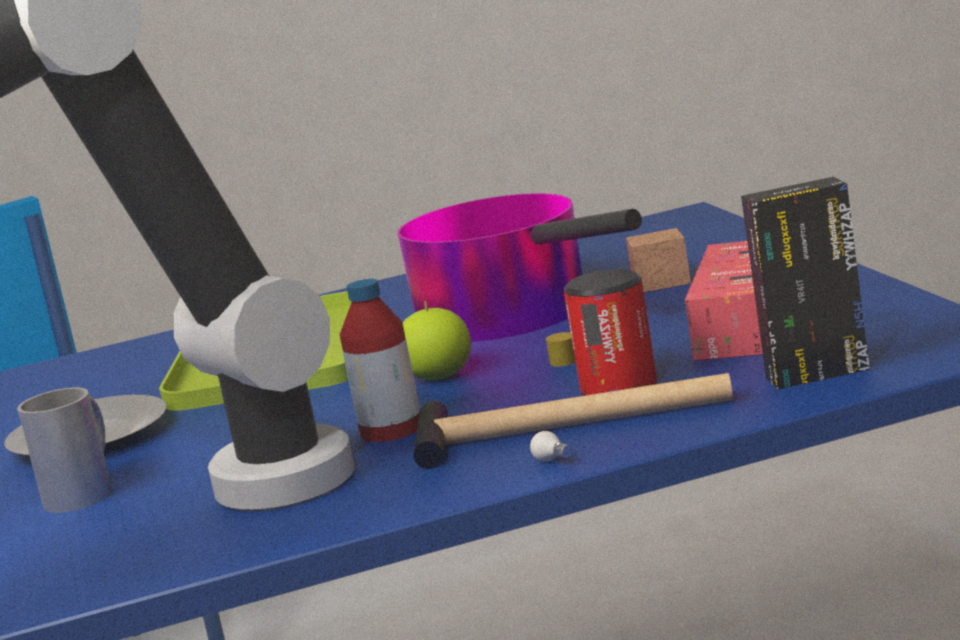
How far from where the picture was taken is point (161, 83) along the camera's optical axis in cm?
454.3

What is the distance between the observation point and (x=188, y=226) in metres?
1.472

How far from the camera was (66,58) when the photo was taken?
4.491 ft

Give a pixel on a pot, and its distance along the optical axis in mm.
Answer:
(503, 265), 1898 mm

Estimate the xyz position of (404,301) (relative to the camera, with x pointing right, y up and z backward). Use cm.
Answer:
(-9.2, 2.2, -214.3)

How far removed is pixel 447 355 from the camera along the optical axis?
1.785 m

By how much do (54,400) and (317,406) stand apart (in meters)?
0.273

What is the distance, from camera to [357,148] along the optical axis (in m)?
4.513

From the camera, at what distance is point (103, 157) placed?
56.85 inches

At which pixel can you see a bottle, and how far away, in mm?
(378, 366), 1645 mm

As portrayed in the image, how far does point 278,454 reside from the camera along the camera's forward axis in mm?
1555

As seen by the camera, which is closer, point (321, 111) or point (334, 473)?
point (334, 473)

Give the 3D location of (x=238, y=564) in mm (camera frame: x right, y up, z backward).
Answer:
(-197, -199, -1439)

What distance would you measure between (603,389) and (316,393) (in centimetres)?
34.5

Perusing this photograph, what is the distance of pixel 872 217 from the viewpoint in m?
4.360

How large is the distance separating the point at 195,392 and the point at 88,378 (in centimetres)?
24.7

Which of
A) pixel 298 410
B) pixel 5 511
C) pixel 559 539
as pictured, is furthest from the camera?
pixel 559 539

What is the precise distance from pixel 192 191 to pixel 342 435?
272 millimetres

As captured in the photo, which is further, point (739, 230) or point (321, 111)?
point (321, 111)
